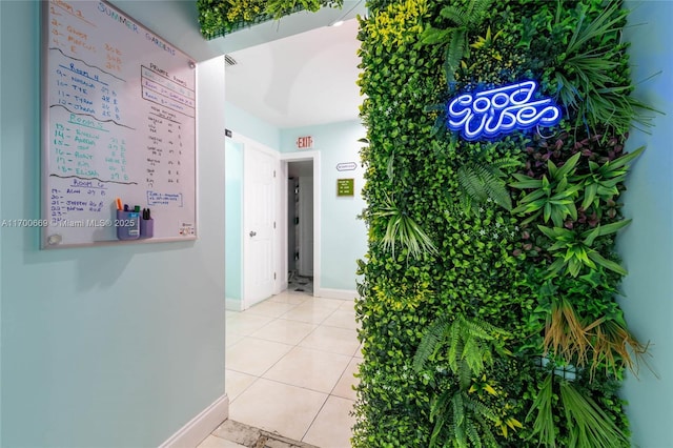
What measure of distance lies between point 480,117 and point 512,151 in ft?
0.60

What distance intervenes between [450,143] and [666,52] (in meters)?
0.63

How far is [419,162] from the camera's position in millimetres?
1126

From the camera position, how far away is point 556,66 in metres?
0.96

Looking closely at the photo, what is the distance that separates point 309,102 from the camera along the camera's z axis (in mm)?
3355

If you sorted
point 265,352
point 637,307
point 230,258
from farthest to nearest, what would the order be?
1. point 230,258
2. point 265,352
3. point 637,307

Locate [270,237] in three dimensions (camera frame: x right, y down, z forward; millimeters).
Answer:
(-1052, 210, 4203)

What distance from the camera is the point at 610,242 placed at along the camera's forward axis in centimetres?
93

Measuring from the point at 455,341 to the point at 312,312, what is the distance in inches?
109

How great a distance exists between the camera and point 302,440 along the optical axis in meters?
1.54

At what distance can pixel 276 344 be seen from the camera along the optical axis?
2674 millimetres

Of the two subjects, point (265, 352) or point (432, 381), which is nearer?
point (432, 381)

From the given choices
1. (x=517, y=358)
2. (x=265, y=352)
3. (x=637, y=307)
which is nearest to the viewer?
(x=637, y=307)

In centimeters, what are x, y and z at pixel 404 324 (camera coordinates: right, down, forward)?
(30, 44, 115)

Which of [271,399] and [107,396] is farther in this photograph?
[271,399]

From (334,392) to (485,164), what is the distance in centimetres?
185

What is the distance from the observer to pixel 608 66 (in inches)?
34.5

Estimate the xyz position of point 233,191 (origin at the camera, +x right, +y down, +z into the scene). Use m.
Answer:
(-1.41, -0.44, 3.62)

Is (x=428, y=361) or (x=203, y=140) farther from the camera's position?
(x=203, y=140)

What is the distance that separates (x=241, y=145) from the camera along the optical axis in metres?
3.56

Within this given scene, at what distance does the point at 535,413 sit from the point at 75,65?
221cm

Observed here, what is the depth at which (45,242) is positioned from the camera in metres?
0.93

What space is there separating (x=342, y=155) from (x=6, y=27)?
3428 mm
